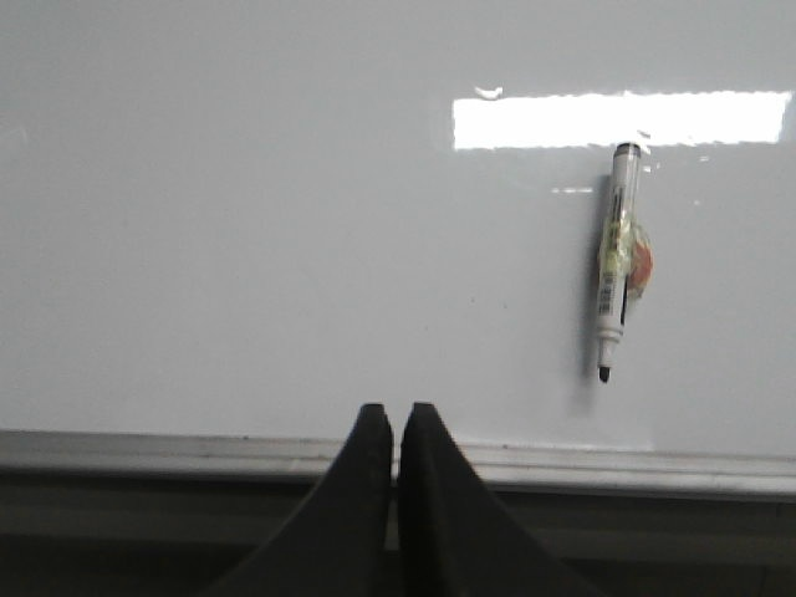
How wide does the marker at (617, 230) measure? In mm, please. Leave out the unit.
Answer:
16
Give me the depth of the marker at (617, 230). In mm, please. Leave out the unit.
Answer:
332
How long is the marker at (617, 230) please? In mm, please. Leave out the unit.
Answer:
137
